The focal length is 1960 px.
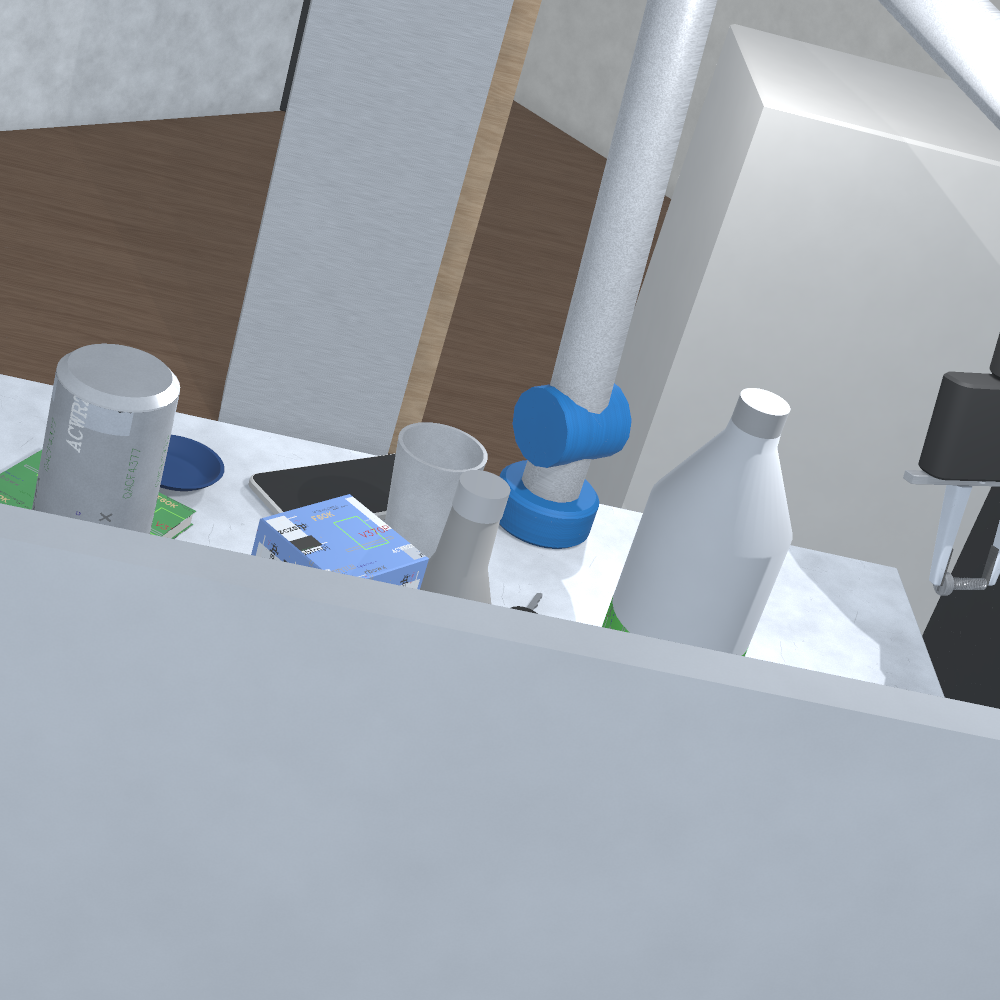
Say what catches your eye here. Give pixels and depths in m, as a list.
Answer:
- bolt (959, 584): 1.251 m

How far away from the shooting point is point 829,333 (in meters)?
2.300

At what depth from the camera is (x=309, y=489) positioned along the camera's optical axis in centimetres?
149.2

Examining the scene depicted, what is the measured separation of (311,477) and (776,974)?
811mm

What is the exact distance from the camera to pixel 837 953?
75.9cm

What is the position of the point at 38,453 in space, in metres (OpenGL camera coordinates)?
(-0.336, 0.034, -1.426)

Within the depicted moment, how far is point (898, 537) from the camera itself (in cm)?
245.3

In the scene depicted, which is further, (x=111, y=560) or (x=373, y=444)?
(x=373, y=444)

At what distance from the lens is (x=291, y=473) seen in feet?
4.936

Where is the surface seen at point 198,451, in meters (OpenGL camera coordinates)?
(-0.230, 0.037, -1.493)

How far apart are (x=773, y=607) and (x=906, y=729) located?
2.771 ft

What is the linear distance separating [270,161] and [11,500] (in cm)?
299.1

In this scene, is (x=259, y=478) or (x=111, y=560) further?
(x=259, y=478)

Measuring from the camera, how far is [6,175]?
3849 millimetres

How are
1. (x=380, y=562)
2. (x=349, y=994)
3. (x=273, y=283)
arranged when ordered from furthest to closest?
(x=273, y=283) → (x=380, y=562) → (x=349, y=994)

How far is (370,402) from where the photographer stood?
324.1 centimetres

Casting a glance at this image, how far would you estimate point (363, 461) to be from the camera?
1.549 metres

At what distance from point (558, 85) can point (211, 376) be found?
6.034 ft
